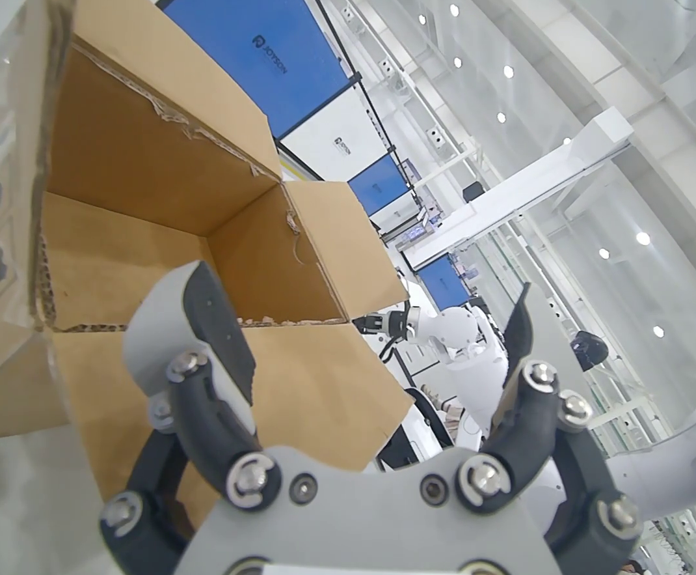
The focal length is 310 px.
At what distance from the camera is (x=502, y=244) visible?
6.63 meters

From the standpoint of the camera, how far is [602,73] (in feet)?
11.30

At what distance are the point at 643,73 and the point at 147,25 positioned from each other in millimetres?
5480

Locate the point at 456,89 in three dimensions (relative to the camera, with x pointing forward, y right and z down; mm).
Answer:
(5854, 2183, -3996)

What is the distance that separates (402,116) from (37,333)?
680.2cm

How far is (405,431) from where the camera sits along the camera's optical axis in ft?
5.78

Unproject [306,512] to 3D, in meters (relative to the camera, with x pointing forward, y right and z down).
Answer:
(0.058, -0.008, 0.041)

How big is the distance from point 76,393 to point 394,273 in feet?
1.31

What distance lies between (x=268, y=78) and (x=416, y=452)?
9.769 ft

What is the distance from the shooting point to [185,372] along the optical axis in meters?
0.08

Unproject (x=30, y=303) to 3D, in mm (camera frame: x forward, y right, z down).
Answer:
(114, -116, 6)

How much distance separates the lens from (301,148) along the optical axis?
11.346 ft

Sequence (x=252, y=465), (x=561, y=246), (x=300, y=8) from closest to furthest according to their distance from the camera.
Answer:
1. (x=252, y=465)
2. (x=300, y=8)
3. (x=561, y=246)

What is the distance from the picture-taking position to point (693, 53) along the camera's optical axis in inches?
101.75

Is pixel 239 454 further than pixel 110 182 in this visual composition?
No

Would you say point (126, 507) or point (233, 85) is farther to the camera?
point (233, 85)

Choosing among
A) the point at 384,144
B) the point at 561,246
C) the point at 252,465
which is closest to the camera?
the point at 252,465

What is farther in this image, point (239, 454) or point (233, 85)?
point (233, 85)

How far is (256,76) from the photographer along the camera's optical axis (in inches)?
97.06

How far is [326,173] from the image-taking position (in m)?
4.05

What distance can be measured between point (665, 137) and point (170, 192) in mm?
5245

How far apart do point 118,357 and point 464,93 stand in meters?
7.30

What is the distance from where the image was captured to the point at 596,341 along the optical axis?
164.6 centimetres
